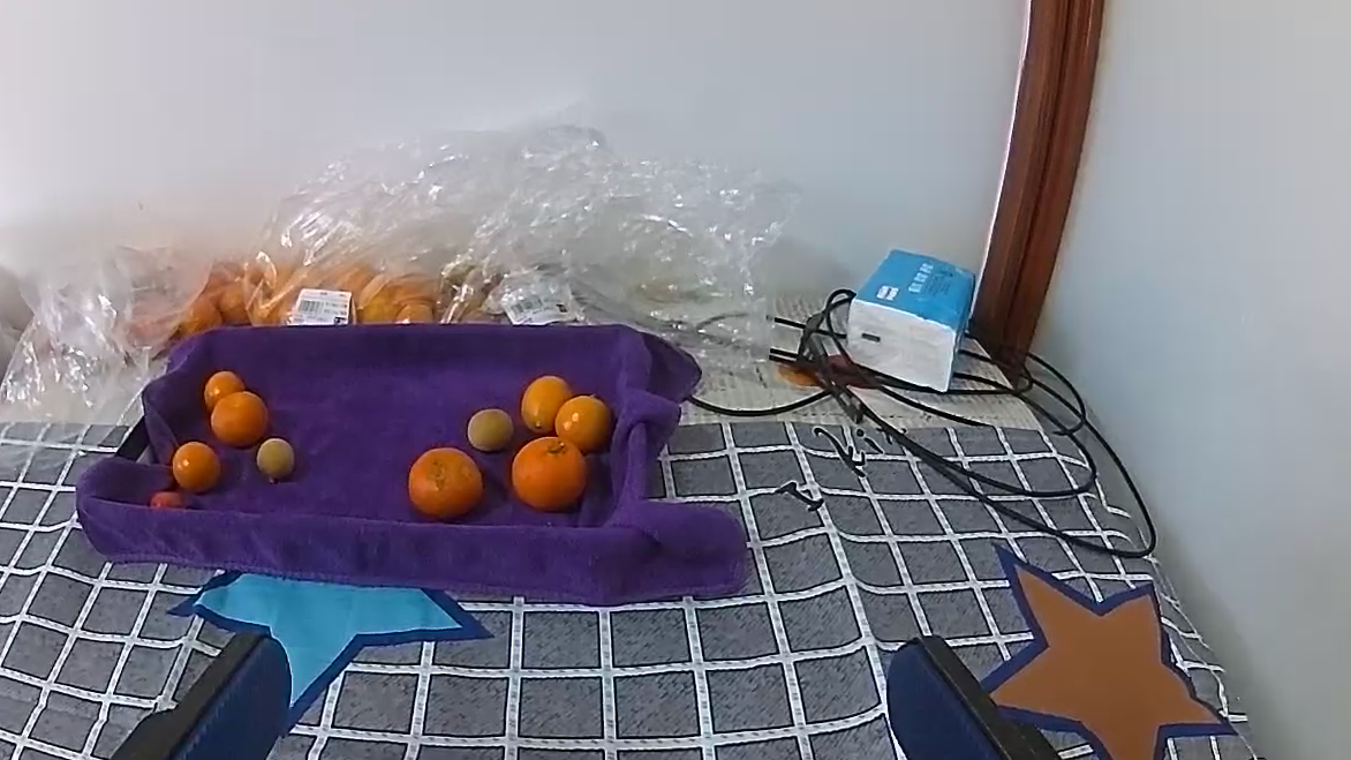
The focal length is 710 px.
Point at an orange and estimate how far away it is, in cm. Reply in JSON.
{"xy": [546, 469], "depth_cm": 37.9}
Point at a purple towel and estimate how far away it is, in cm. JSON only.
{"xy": [360, 403], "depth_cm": 47.5}
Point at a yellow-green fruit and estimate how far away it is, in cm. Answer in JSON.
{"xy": [489, 428], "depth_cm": 42.7}
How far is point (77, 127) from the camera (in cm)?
53.3
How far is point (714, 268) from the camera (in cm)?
55.8
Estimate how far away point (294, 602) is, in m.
0.340
